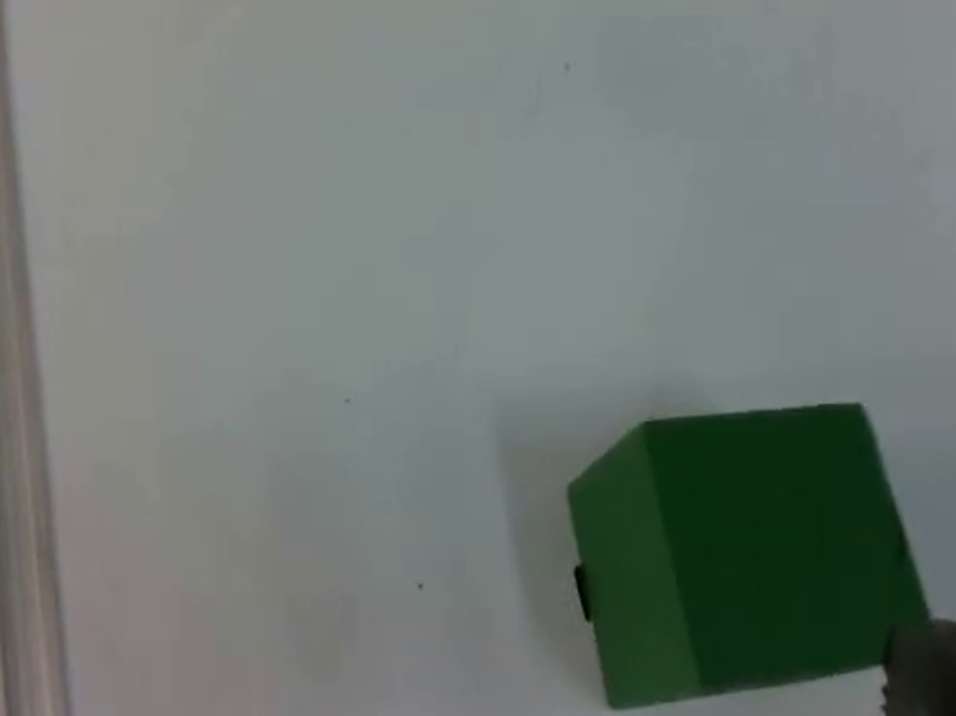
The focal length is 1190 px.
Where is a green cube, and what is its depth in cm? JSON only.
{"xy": [746, 562], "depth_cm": 22.5}
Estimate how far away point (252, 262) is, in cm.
28.5
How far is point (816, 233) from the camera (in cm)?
32.8
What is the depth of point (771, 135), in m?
0.338
